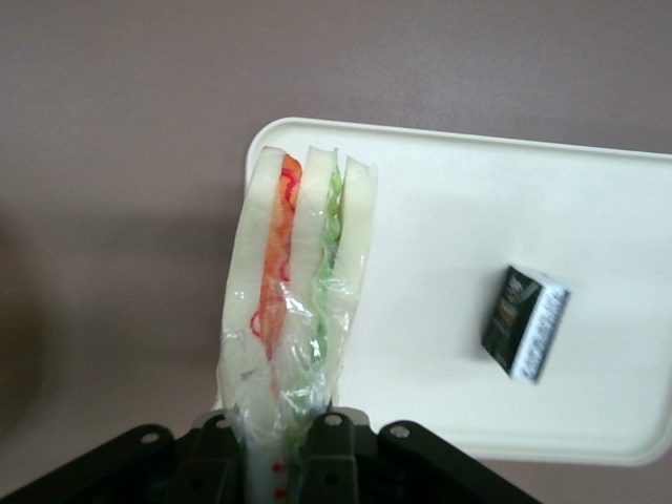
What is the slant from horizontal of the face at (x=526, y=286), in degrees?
Approximately 87°.
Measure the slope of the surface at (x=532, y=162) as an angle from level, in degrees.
Approximately 1°.
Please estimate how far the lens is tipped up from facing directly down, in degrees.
Approximately 12°.
